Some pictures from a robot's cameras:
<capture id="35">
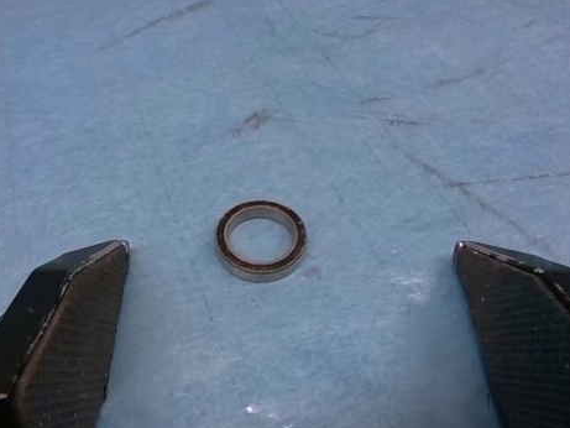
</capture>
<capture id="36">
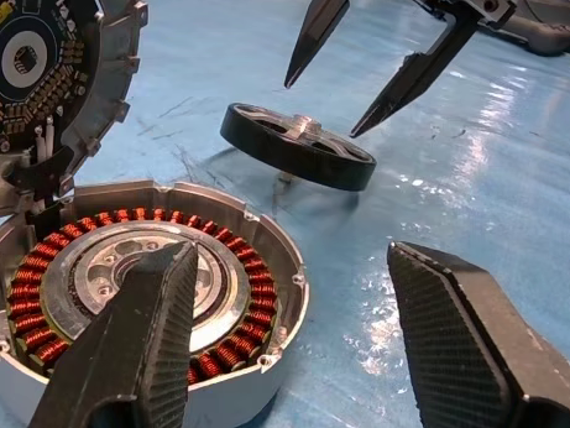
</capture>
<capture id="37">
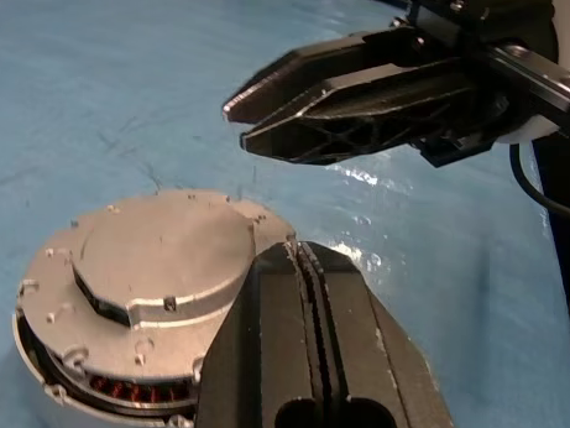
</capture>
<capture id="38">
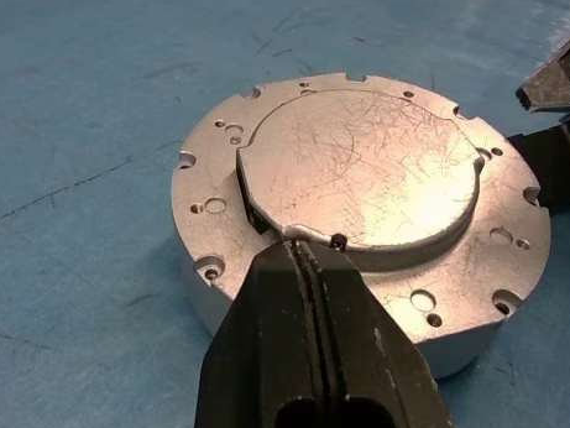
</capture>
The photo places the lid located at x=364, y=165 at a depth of 123 millimetres.
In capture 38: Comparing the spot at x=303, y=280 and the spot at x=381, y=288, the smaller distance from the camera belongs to the spot at x=303, y=280.
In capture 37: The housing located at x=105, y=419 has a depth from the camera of 126 millimetres.
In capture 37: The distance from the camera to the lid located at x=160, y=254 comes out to 147 millimetres.
